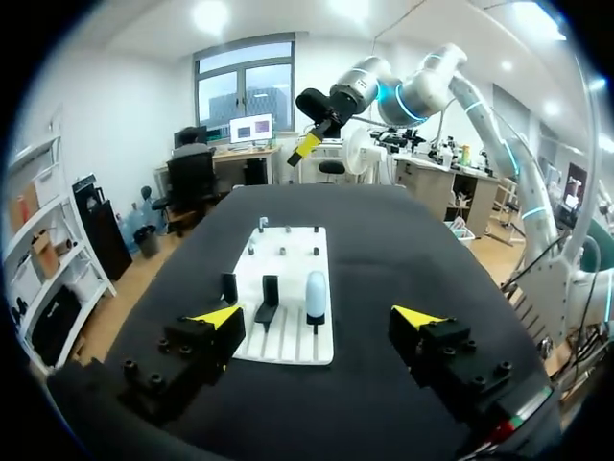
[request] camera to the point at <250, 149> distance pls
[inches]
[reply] 80.6 inches
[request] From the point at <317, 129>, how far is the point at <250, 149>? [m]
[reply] 2.044 metres
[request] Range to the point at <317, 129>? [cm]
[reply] 30.8 centimetres
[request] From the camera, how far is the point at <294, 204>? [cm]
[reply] 58.1 centimetres
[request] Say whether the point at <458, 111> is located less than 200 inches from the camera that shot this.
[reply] yes
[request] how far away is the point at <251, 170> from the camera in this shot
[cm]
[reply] 222.0 centimetres
